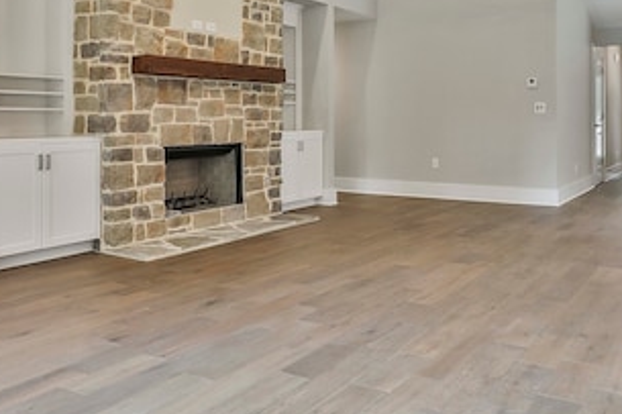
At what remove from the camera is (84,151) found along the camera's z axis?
16.6 ft

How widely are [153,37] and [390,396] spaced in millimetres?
3869

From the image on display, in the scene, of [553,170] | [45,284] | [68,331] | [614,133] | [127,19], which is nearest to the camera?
[68,331]

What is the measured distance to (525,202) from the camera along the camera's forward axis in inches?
293

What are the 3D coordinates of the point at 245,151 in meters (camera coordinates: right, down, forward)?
(-0.63, -0.57, 6.37)

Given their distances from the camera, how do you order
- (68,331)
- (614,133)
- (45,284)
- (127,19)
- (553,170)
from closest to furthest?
(68,331), (45,284), (127,19), (553,170), (614,133)

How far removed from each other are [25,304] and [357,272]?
1.97 m

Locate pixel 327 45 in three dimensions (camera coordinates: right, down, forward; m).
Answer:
(0.20, -1.93, 7.41)

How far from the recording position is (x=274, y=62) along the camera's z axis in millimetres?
6536

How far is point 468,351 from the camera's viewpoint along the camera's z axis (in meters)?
2.86

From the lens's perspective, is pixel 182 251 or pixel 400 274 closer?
pixel 400 274

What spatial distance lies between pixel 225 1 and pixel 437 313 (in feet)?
12.5

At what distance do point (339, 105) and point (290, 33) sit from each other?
5.65 ft

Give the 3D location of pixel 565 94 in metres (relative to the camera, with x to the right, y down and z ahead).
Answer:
(3.17, -1.39, 7.59)

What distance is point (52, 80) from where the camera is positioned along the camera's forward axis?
5.16 metres

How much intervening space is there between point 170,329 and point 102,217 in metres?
2.19

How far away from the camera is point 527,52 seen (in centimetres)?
724

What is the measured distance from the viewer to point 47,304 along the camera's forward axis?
12.4ft

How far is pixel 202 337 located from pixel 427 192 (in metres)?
5.47

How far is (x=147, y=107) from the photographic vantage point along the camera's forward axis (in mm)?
5314

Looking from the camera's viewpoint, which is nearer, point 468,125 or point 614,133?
point 468,125

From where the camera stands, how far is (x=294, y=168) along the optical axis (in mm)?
7165
